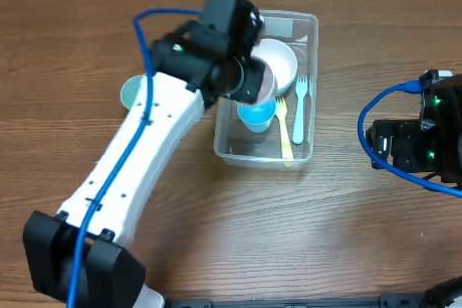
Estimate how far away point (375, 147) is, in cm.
59.8
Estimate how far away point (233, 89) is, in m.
0.642
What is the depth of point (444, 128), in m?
0.499
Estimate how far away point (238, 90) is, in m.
0.668
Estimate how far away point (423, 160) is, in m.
0.568
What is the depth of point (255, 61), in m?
0.666
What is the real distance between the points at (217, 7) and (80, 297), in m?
0.344
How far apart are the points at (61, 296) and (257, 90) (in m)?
0.360
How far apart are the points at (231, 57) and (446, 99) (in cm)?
28.8
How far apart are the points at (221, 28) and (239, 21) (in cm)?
3.3
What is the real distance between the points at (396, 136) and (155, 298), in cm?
40.3
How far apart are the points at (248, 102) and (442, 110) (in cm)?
28.3
